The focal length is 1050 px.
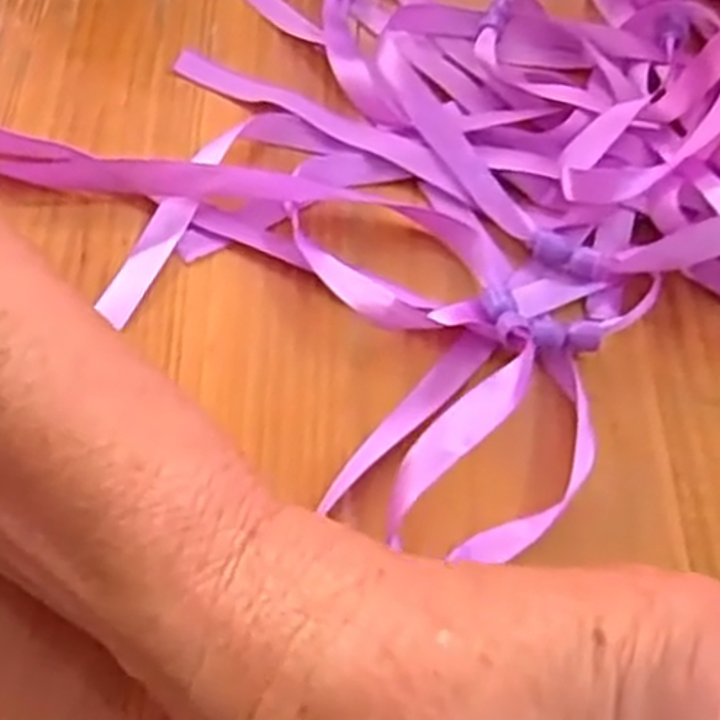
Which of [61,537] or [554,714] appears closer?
[554,714]

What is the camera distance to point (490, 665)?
6.21 inches

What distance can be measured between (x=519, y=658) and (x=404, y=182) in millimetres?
175

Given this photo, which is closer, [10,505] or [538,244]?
[10,505]

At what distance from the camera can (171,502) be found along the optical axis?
18.2 centimetres

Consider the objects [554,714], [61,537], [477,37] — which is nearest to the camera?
[554,714]

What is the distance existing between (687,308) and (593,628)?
0.517 ft

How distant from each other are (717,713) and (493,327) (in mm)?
131

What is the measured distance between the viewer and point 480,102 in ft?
1.062

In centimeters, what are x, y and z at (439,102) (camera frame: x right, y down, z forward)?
(2.5, -8.0, 32.0)

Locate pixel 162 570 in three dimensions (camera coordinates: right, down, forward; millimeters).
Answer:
(-33, 35, 178)

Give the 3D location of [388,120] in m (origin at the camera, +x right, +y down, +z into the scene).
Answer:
(0.009, -0.072, 0.312)

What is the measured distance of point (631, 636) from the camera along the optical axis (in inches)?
6.35

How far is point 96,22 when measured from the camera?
332mm

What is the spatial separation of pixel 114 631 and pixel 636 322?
0.167 m

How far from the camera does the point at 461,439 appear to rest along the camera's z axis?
24.0 centimetres

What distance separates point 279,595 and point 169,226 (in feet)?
0.472

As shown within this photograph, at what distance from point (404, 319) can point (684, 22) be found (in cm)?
15.1

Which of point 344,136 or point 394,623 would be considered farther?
point 344,136

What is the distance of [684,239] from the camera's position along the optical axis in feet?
0.932

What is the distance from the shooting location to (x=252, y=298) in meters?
0.288

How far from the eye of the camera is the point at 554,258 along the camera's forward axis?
0.295 m

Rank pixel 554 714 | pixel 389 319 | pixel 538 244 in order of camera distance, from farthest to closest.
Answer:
pixel 538 244, pixel 389 319, pixel 554 714
